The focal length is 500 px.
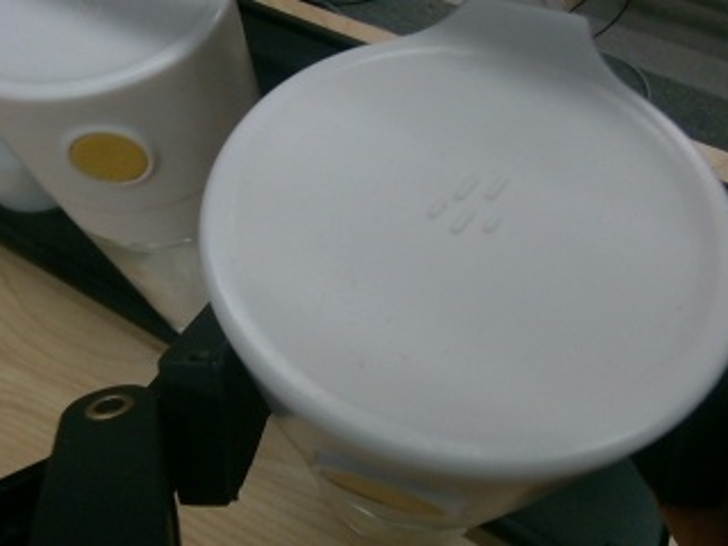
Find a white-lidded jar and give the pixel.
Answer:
(476, 262)

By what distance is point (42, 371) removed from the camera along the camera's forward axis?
0.210 meters

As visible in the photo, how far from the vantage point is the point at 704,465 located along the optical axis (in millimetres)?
67

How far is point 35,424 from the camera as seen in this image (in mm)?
199

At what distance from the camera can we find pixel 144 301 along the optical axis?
0.693 feet

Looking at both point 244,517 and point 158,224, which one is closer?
point 158,224

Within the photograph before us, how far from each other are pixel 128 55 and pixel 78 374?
0.521 ft

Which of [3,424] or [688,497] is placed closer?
[688,497]

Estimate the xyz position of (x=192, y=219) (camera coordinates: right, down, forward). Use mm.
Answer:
(-43, -13, 127)

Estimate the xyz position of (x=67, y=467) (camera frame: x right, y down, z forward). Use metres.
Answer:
(-0.033, 0.021, 0.056)

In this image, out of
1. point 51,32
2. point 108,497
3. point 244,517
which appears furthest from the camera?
point 244,517

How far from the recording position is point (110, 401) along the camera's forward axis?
2.66 inches

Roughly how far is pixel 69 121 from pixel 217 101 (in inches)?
1.11

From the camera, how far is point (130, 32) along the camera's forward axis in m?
0.098

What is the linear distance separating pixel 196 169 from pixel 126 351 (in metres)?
0.130

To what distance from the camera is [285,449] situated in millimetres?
193

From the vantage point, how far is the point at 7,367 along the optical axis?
21.0cm

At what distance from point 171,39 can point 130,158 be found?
0.083ft
